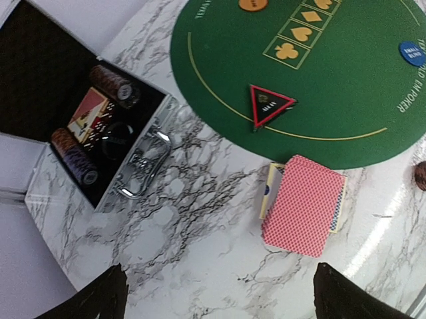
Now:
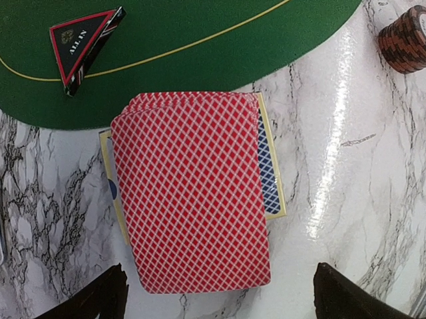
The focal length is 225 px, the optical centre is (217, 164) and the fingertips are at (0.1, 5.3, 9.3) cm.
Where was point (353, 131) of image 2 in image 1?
[381, 210]
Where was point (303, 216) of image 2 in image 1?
[342, 242]
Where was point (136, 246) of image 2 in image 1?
[270, 220]
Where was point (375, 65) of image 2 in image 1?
[407, 181]
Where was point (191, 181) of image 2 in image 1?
[306, 203]
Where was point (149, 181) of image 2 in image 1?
[290, 195]
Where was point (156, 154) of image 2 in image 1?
[298, 186]
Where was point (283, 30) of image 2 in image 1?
[367, 148]
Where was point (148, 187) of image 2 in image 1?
[289, 197]
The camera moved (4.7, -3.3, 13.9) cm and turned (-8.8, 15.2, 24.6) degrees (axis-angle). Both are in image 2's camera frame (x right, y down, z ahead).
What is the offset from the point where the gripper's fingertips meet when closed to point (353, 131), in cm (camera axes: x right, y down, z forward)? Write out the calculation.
Match in image 1: (381, 210)
Lens distortion: too large to triangulate
Depth by eye ≈ 12.3 cm
Right of the camera ≈ 8.6 cm
Down from the camera ≈ -2.1 cm
Offset = (right, down, depth) − fingertips = (8.6, -2.1, 12.3) − (0.1, 5.3, 9.3) = (8.5, -7.4, 3.0) cm
Is that point where the fingertips would close? no
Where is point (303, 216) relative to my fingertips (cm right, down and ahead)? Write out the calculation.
Match in image 1: (342, 242)
Lens distortion: significant, but it mostly cancels in the depth
With the camera's turn undone = (342, 242) rotated by (8.8, -15.2, -24.6) degrees = (283, 160)
Parallax in y = 160 − 216 = -56 px
Pixels from centre = 160 − 164 = -4 px
Depth = (focal length × move down − pixels from centre × move ahead) / parallax = (225 × (-3.3) − (-4) × 13.9) / (-56) = (-742.5 − (-55.6)) / (-56) = -686.9 / (-56) = 12.3 cm
Right of the camera ≈ 5.1 cm
Down from the camera ≈ 3.1 cm
Offset = (right, down, depth) − fingertips = (5.1, 3.1, 12.3) − (0.1, 5.3, 9.3) = (5.0, -2.2, 3.0) cm
Is that point where the fingertips would close? no
